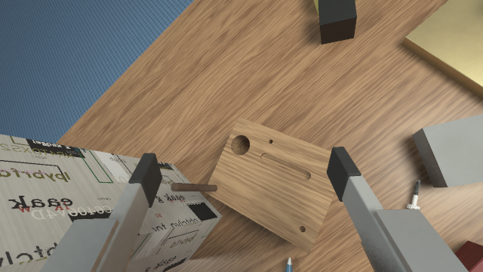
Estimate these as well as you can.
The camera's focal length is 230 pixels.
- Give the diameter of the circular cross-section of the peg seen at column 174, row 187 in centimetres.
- Approximately 0.7 centimeters.
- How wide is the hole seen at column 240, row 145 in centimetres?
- Approximately 2.1 centimeters.
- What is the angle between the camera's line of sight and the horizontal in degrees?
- Approximately 65°.
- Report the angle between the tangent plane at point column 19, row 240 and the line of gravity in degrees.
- Approximately 0°.
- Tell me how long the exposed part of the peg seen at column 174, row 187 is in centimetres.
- Approximately 6.8 centimeters.
